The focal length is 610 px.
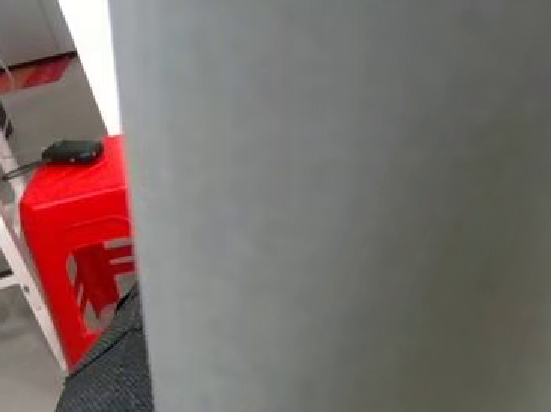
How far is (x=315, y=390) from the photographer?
0.180ft

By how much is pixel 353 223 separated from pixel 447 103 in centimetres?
1.2

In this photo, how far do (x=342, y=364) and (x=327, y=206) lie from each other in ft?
0.049

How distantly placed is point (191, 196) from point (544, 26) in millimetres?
30

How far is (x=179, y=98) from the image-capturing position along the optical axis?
4.8 centimetres

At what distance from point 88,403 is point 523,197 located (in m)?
0.054

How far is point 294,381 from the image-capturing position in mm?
55

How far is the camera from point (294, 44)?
0.044 meters

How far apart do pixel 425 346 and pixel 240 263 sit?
1.7cm

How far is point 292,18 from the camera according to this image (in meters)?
0.044

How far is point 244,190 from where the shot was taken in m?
0.048

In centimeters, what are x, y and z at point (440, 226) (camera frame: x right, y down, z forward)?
(1.3, 0.2, 4.7)

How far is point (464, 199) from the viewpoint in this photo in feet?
0.150

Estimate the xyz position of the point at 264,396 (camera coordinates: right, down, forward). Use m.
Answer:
(-0.001, 0.017, 0.056)

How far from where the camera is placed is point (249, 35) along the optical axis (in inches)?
1.76

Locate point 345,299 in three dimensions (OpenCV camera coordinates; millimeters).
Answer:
(6, 8, 50)

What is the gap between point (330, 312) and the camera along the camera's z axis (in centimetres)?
5.1
